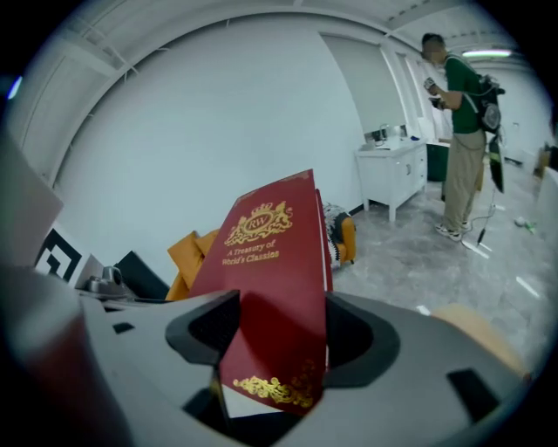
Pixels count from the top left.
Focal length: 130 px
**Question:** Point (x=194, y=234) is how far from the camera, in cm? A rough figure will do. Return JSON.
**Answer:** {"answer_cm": 119}

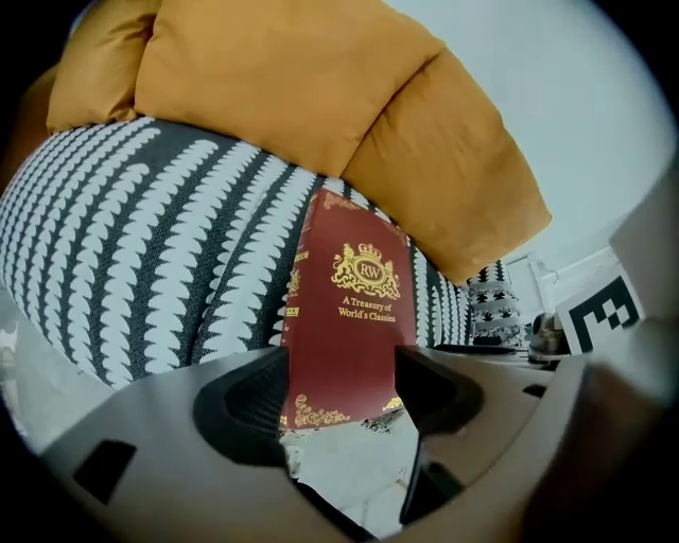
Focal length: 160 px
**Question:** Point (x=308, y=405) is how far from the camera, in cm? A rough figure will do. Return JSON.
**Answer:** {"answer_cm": 12}

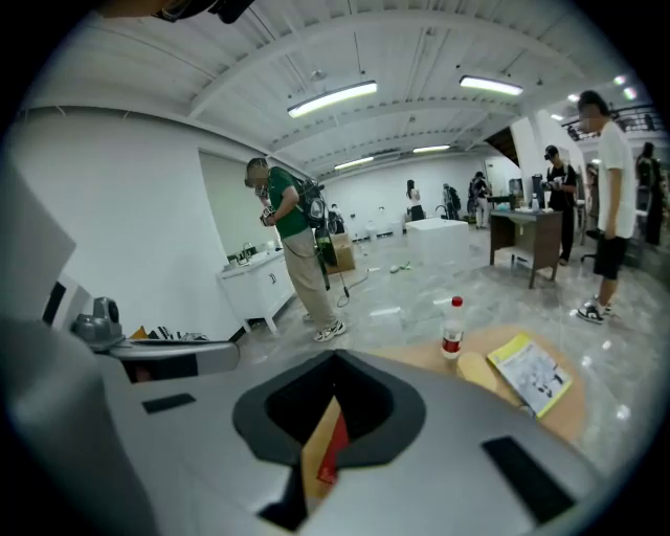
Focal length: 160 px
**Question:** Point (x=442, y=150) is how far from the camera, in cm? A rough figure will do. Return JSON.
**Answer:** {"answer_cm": 374}

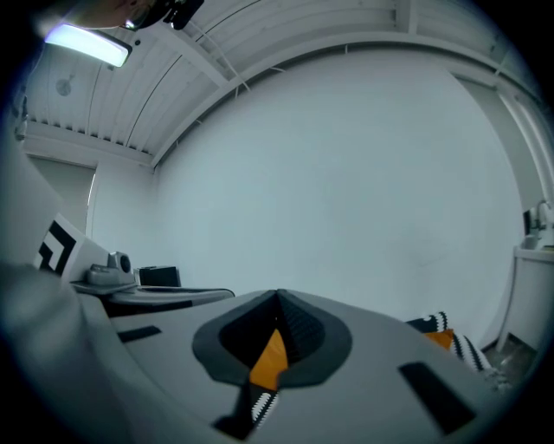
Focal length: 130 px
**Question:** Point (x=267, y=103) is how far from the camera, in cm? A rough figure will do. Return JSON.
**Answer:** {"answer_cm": 82}

